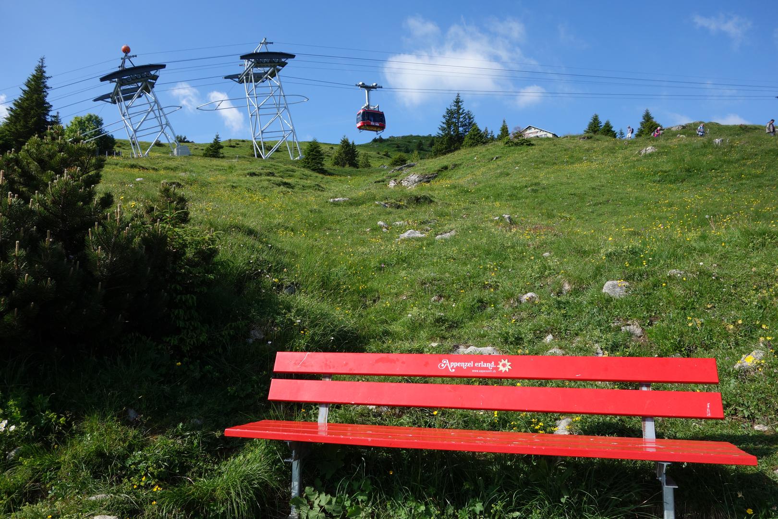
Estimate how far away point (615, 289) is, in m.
6.785
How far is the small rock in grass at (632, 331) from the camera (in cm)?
588.7
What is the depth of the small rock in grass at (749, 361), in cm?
474.6
